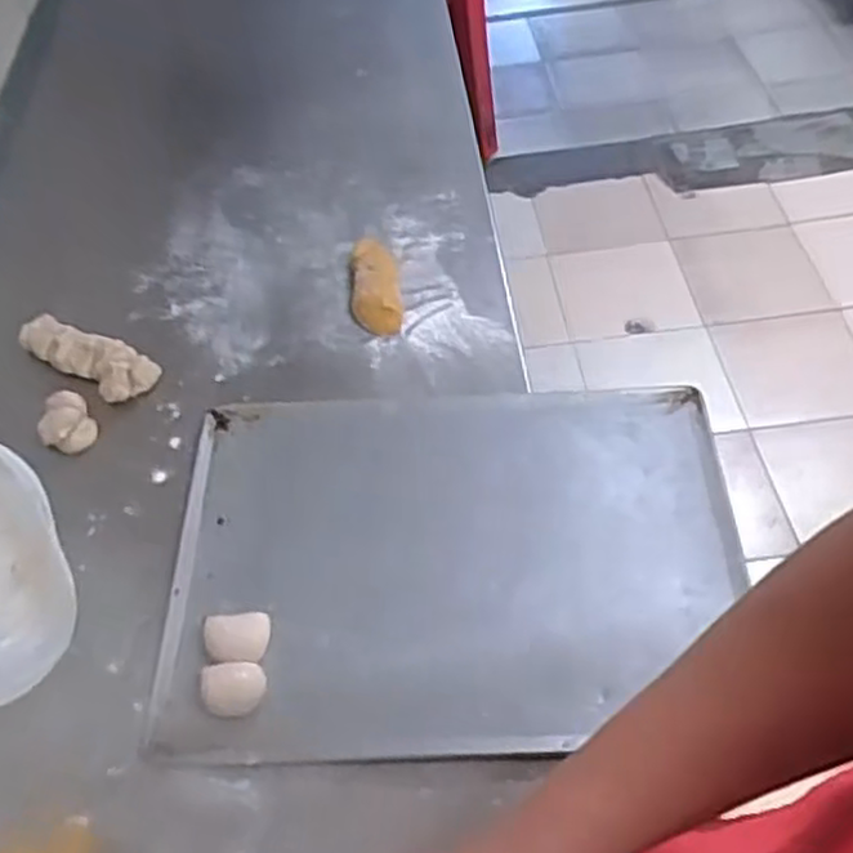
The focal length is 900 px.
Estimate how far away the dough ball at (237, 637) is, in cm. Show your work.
Edge pixels: (203, 637), (270, 637)
True size ≈ 5.1 cm
Apparent size = 270 − 203 = 67 px
Depth = focal length × true size / apparent size = 900 × 5.1 / 67 = 68.5 cm
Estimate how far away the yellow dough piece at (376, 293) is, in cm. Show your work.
Edge pixels: (377, 239), (376, 336)
True size ≈ 9.8 cm
Apparent size = √((377 − 376)² + (336 − 239)²) = 97 px
Depth = focal length × true size / apparent size = 900 × 9.8 / 97 = 90.9 cm
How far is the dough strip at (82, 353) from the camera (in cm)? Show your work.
Edge pixels: (31, 319), (147, 392)
True size ≈ 13.4 cm
Apparent size = √((147 − 31)² + (392 − 319)²) = 137 px
Depth = focal length × true size / apparent size = 900 × 13.4 / 137 = 88.0 cm
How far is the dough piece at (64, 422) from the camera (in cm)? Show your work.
Edge pixels: (67, 390), (67, 454)
True size ≈ 6.0 cm
Apparent size = 454 − 390 = 64 px
Depth = focal length × true size / apparent size = 900 × 6.0 / 64 = 84.4 cm
